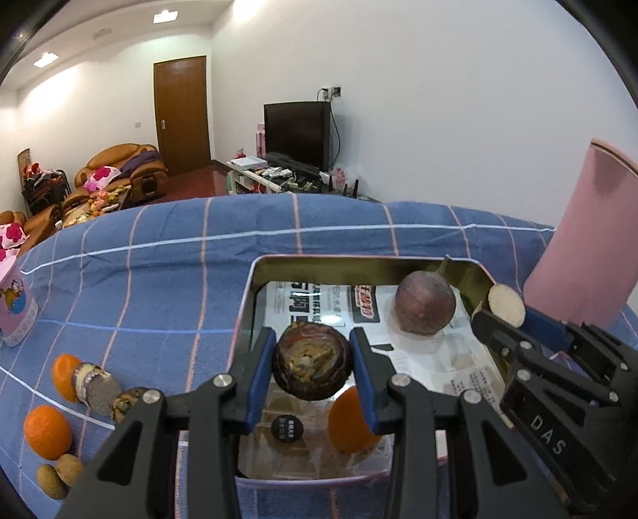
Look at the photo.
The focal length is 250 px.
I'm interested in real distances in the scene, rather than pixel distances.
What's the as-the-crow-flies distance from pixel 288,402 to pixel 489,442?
About 120 millimetres.
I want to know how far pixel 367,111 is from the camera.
Looks like 1117 millimetres.
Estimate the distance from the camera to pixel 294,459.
It's 109 millimetres away.
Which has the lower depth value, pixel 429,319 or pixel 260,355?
Pixel 260,355 is closer.
